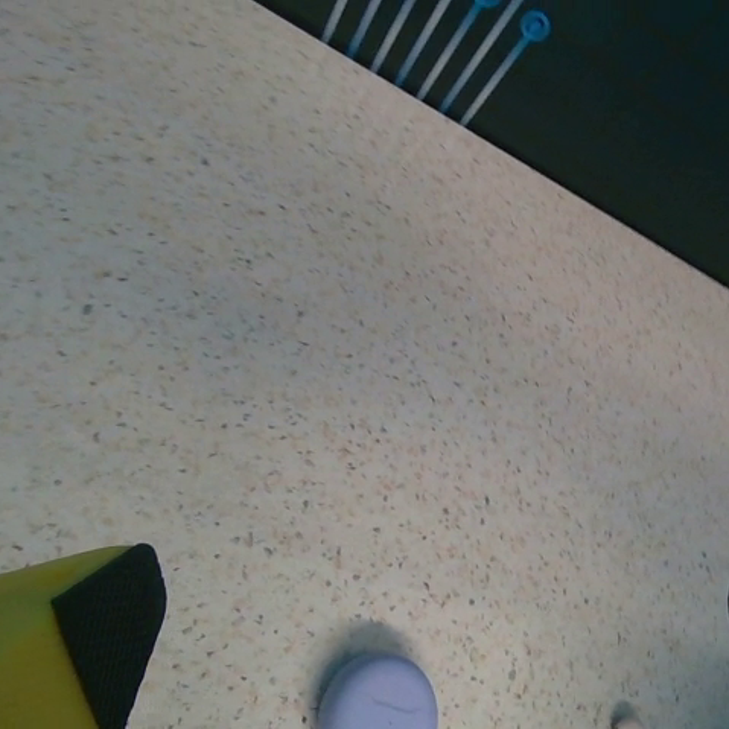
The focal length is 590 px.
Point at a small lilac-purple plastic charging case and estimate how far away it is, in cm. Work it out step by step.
Location: (379, 691)
Edge pixels: (326, 691), (432, 691)
Apparent span = 432 - 326 = 106 px
Physical span ≈ 4.4 cm
Depth = focal length * physical span / apparent span = 590 * 4.4 / 106 = 24.5 cm
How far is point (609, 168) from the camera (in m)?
0.452
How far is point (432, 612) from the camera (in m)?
0.278
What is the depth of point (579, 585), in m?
0.326
